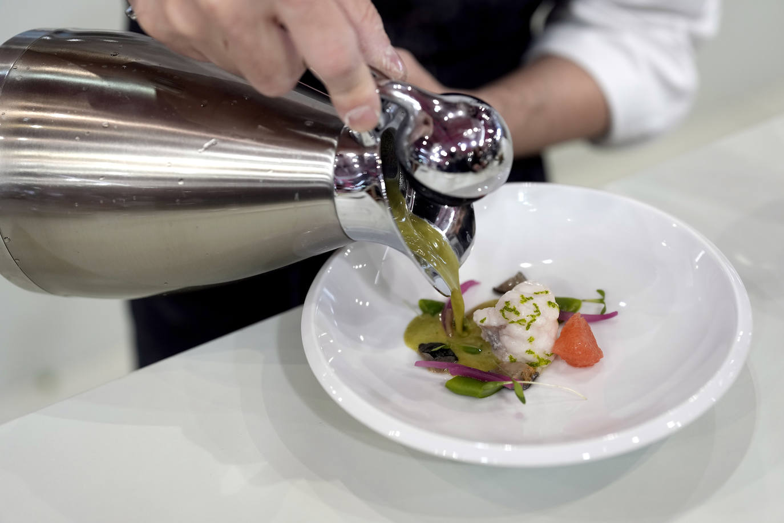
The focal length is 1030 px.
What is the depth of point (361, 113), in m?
0.503
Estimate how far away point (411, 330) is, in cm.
63.7
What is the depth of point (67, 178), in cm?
55.5
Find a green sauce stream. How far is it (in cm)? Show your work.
Position in the image: (429, 249)
Endpoints: (388, 184), (461, 332)
Span in the image = √((461 − 388)² + (332 − 184)²) = 165 px
Real span ≈ 9.5 cm
Distance from the camera = focal length × real span ÷ span in the image = 1030 × 9.5 ÷ 165 = 59.3 cm
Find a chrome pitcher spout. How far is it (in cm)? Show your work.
Position in the image: (421, 167)
Endpoints: (346, 233), (492, 107)
Span in the image = √((492 − 346)² + (233 − 107)²) = 193 px
Real span ≈ 10.0 cm
Distance from the camera = focal length × real span ÷ span in the image = 1030 × 10.0 ÷ 193 = 53.4 cm
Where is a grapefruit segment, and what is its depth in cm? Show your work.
Position in the image: (577, 344)
Endpoints: (568, 319), (586, 366)
Span in the image = √((586 − 568)² + (366 − 319)²) = 50 px
Real span ≈ 2.9 cm
Distance from the camera = focal length × real span ÷ span in the image = 1030 × 2.9 ÷ 50 = 59.7 cm
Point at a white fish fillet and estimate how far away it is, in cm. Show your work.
Position in the image: (521, 324)
Endpoints: (498, 357), (547, 288)
Span in the image = √((547 − 498)² + (357 − 288)²) = 85 px
Real span ≈ 5.0 cm
Distance from the camera = focal length × real span ÷ span in the image = 1030 × 5.0 ÷ 85 = 60.6 cm
